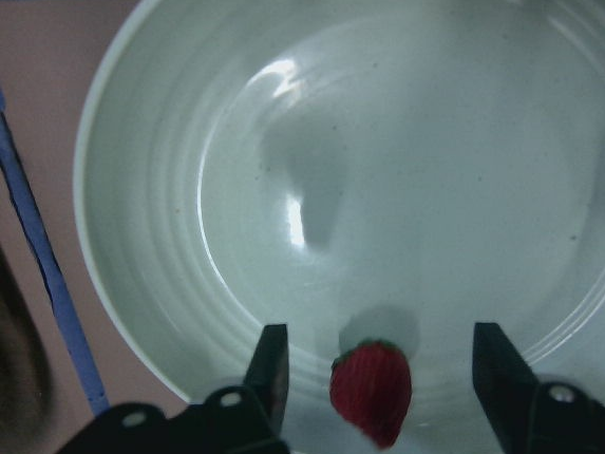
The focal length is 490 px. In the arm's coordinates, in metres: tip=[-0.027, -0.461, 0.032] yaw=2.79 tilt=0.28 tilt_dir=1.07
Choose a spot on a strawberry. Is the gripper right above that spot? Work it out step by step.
Strawberry: at (372, 375)
Going straight down, the gripper lands at: (381, 298)
Offset right in the image ≈ -0.003 m
Offset up in the image ≈ -0.024 m
Image right, in the arm's axes = (cos(yaw), sin(yaw)) = (cos(2.79), sin(2.79)) = (-0.939, 0.344)
Image up, in the arm's axes = (-sin(yaw), cos(yaw)) = (-0.344, -0.939)
Move = offset right × image right + offset up × image up = -0.003 × (-0.939, 0.344) + (-0.024) × (-0.344, -0.939) = (0.011, 0.022) m
Target = tip + move = (-0.027, -0.461) + (0.011, 0.022) = (-0.016, -0.439) m
Distance to move = √(0.011² + 0.022²) = 0.025 m
Lined up (within 0.02 m)? 0.025 ≥ 0.02, so no
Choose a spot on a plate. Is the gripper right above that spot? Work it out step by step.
Plate: at (402, 161)
Going straight down, the gripper lands at: (381, 298)
Offset right in the image ≈ 0.007 m
Offset up in the image ≈ 0.055 m
Image right, in the arm's axes = (cos(yaw), sin(yaw)) = (cos(2.79), sin(2.79)) = (-0.939, 0.344)
Image up, in the arm's axes = (-sin(yaw), cos(yaw)) = (-0.344, -0.939)
Move = offset right × image right + offset up × image up = 0.007 × (-0.939, 0.344) + 0.055 × (-0.344, -0.939) = (-0.025, -0.049) m
Target = tip + move = (-0.027, -0.461) + (-0.025, -0.049) = (-0.052, -0.510) m
Distance to move = √((-0.025)² + (-0.049)²) = 0.055 m
Lined up (within 0.02 m)? 0.055 ≥ 0.02, so no
